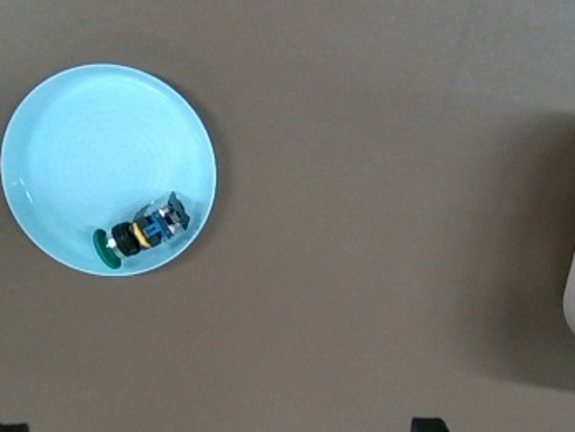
Question: please estimate depth for the point at [188, 87]
[1] 93.4 centimeters
[2] 54.2 centimeters
Answer: 2

Question: quick q: the point at [25, 294] under 100 centimeters from the cam?
[1] No
[2] Yes
Answer: 2

Question: In this picture, how far from the camera is the point at [35, 318]?
[1] 18.3 centimeters
[2] 10.1 centimeters
[3] 33.1 centimeters
[4] 59.7 centimeters
Answer: 4

Question: Taking depth into account, what's the distance between the point at [281, 85] and the point at [188, 87]?
[1] 16.6 centimeters
[2] 7.9 centimeters
Answer: 2

Question: Could you work out the distance between the point at [574, 142] and the point at [211, 256]?
[1] 148.9 centimeters
[2] 33.1 centimeters
[3] 70.2 centimeters
[4] 315.5 centimeters
Answer: 2

Question: Along the viewing direction, how far away is the point at [574, 142]?
[1] 28.9 centimeters
[2] 55.8 centimeters
Answer: 2

